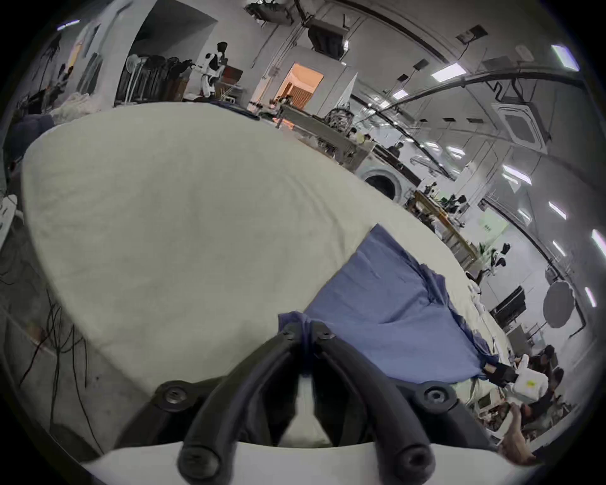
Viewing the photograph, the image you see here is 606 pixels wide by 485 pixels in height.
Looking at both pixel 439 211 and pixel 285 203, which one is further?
pixel 439 211

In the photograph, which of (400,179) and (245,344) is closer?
(245,344)

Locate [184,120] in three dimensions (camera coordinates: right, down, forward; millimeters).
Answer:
(-372, -384, 395)

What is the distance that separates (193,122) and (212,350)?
1.987 ft

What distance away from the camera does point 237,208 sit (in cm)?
25.5

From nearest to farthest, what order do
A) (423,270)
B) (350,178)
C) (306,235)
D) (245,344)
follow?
(245,344) → (306,235) → (423,270) → (350,178)

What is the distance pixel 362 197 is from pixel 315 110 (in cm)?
606.3

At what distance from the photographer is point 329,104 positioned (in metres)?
4.80

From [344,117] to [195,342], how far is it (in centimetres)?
189.6

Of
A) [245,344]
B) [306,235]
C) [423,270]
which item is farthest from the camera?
[423,270]

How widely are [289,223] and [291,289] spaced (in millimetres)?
123

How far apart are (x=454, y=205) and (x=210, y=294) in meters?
5.12

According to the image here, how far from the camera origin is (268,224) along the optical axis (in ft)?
0.87

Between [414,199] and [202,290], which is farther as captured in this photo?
[414,199]

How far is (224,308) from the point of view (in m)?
0.15

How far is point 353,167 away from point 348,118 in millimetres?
501

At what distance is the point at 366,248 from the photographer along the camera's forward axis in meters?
0.38

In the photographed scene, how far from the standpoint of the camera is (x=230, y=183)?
28.9cm

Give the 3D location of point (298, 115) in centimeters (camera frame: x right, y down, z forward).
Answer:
(-4.7, -114.4, 135.0)

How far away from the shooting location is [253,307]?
0.17 metres

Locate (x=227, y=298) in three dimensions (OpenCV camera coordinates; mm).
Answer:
(-74, 55, 162)

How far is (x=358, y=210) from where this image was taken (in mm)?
523

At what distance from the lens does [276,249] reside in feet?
0.79
